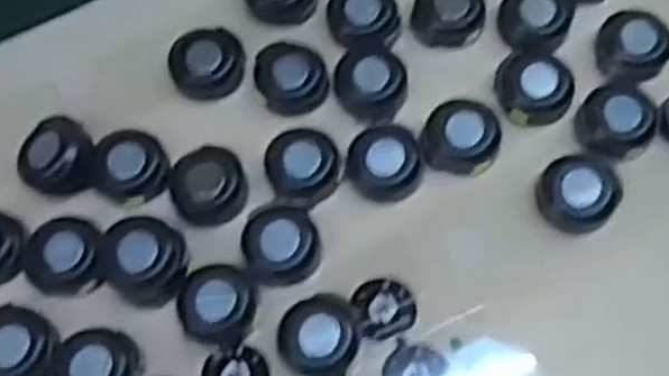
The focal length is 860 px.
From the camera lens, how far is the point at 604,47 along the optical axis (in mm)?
347

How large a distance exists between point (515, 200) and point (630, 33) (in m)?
0.083

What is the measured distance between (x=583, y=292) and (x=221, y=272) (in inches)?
5.36

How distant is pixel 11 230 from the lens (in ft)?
1.070

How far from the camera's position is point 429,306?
0.316 meters

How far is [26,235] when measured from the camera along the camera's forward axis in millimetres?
327

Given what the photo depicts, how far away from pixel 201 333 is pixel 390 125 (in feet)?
0.349

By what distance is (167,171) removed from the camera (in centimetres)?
33.3

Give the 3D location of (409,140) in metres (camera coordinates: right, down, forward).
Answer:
(0.029, -0.018, 0.331)

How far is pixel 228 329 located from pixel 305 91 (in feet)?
0.321

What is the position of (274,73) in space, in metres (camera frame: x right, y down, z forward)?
(-0.024, -0.045, 0.341)

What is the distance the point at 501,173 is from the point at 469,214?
0.021 meters

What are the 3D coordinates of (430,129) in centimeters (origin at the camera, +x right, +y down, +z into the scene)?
(3.7, -2.3, 33.3)

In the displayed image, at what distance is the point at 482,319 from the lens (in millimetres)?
313

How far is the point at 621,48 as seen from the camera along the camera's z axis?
0.340 m

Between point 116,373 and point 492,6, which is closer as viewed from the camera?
point 116,373

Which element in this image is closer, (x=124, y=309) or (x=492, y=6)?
(x=124, y=309)

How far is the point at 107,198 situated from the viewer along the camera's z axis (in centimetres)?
33.3

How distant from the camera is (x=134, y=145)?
0.333 metres

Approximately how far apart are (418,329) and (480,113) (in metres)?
0.086

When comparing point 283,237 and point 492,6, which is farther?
point 492,6
